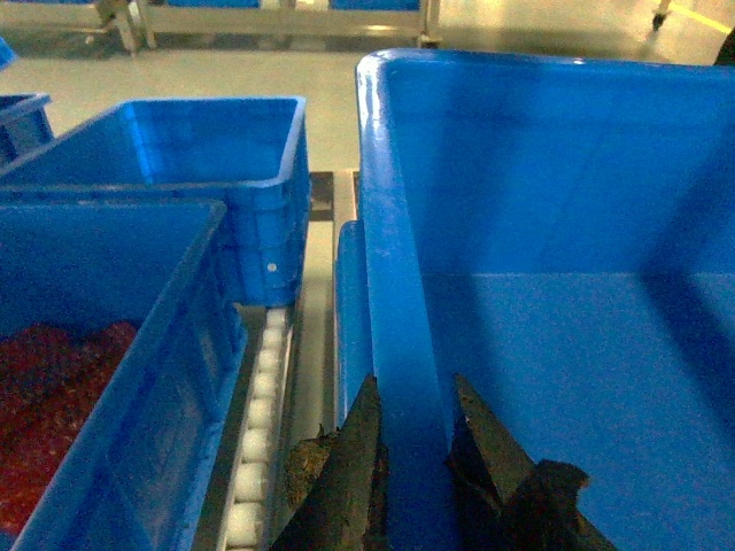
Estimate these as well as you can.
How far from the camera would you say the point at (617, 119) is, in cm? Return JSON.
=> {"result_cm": 25.9}
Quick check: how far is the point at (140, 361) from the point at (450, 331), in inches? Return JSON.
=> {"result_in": 7.6}
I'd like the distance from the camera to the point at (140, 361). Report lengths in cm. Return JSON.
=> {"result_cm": 27.3}
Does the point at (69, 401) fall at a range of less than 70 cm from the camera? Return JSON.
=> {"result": true}
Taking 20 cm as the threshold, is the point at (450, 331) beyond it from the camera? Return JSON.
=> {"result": true}
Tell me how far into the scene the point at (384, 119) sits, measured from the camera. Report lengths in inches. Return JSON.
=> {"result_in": 8.7}
